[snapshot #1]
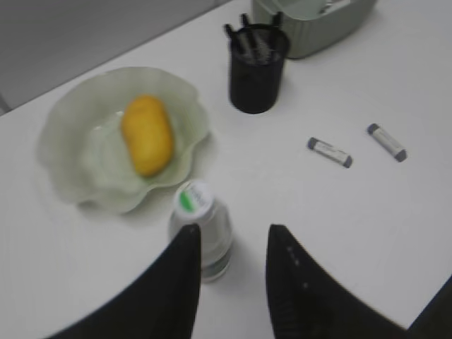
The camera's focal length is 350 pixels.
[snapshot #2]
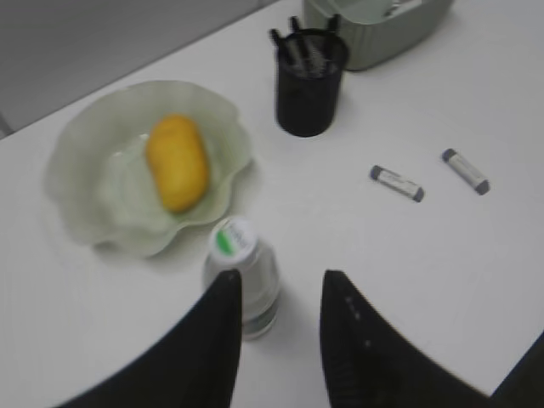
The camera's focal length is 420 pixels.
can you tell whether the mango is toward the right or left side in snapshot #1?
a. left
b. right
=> a
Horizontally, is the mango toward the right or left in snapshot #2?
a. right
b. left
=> b
